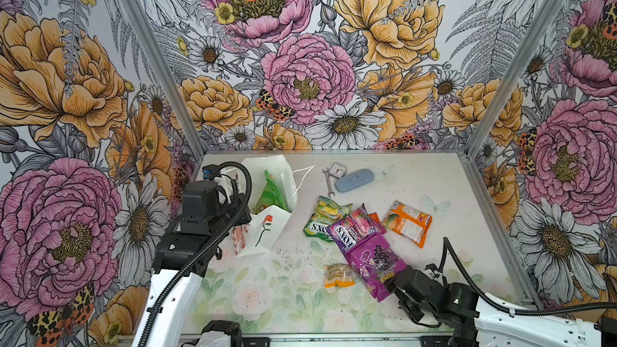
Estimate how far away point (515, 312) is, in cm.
52.5
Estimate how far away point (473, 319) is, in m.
0.55
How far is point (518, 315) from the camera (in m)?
0.52
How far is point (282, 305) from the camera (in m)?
0.83
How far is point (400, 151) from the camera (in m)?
1.29
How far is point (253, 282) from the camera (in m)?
0.87
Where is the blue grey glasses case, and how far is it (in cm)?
(354, 180), 110.3 cm
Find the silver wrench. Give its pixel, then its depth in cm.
(326, 172), 115.6 cm
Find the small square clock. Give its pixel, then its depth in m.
(338, 171), 1.140 m
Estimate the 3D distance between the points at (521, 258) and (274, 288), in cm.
84.5
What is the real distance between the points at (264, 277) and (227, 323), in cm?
20.9
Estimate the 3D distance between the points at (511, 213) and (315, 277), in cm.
74.1
